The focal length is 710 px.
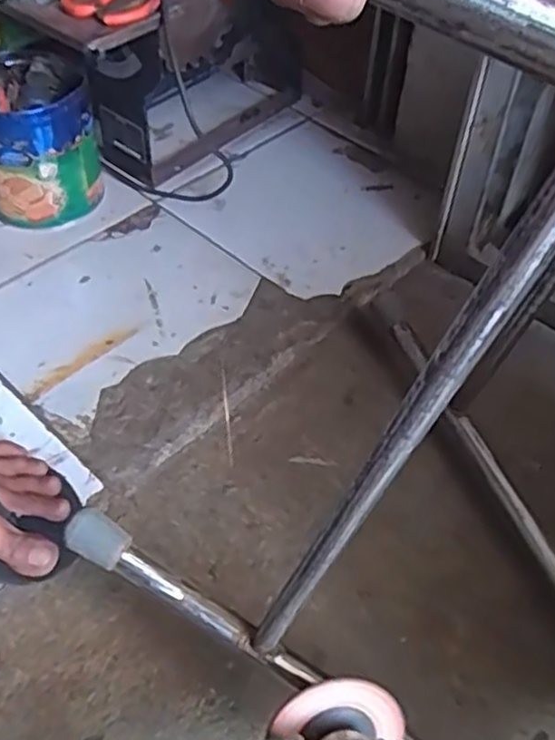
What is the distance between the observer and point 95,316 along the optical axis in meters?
0.774

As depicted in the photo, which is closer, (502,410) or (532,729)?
(532,729)

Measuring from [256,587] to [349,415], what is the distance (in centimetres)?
20.8

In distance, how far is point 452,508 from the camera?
0.652 metres

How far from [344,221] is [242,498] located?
40.2 cm

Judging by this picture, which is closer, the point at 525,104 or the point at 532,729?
the point at 532,729

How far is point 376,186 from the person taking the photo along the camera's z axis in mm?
939

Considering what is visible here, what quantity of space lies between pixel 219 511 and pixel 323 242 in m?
0.368

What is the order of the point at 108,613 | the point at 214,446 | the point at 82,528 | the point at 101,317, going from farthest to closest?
the point at 101,317 → the point at 214,446 → the point at 108,613 → the point at 82,528

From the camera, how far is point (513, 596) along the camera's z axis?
599 mm

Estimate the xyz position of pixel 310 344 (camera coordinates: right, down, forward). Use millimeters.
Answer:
(36, -28, 778)

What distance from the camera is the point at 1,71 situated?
81.4 cm

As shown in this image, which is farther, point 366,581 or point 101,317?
point 101,317

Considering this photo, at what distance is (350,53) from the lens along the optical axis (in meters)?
0.971

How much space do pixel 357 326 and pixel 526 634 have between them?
36.1 cm

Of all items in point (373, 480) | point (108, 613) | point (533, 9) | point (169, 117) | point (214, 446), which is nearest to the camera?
point (533, 9)

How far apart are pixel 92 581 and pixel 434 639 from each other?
0.283 metres

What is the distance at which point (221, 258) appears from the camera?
2.735 feet

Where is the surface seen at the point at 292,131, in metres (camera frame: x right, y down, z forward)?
(0.021, -0.336, 1.001)

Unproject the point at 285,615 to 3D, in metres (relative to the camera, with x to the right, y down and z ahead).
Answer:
(0.004, 0.147, 0.430)

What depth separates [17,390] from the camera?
2.299 ft

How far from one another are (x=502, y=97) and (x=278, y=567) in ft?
1.604

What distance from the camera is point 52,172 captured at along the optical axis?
2.618ft
